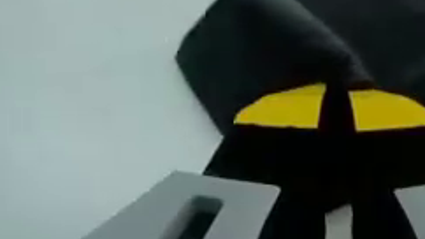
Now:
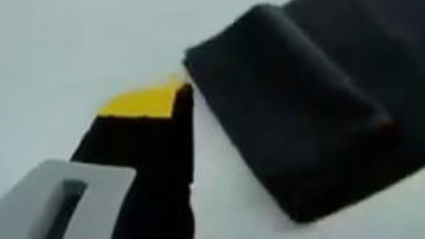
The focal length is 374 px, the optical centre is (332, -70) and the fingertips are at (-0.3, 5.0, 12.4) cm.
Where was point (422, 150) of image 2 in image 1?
out of view
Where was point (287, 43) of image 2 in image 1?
[280, 19]
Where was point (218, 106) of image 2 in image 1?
[204, 91]
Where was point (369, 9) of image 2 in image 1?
out of view
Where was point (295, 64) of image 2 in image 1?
[292, 42]
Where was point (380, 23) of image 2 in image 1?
out of view
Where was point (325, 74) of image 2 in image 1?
[326, 52]
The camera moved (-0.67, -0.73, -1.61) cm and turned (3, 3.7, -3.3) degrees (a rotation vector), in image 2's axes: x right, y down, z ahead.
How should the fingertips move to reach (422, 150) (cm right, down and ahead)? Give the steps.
Match in image 1: out of view, so can't triangulate
Estimated depth ≈ 13.7 cm
Right of the camera ≈ 3.8 cm
Down from the camera ≈ 9.4 cm
Offset = (right, down, depth) - fingertips = (3.8, 9.4, 13.7) - (-0.3, 5.0, 12.4) = (4.1, 4.4, 1.3) cm
Between the fingers? no
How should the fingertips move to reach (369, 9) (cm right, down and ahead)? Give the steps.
Match in image 1: out of view, so can't triangulate
Estimated depth ≈ 20.8 cm
Right of the camera = (x - centre x) · depth / focal length = (369 - 332) · 20.8 / 374 = 2.1 cm
Down from the camera = (y - centre y) · depth / focal length = (9 - (-70)) · 20.8 / 374 = 4.4 cm
Offset = (right, down, depth) - fingertips = (2.1, 4.4, 20.8) - (-0.3, 5.0, 12.4) = (2.4, -0.6, 8.4) cm
Between the fingers? no
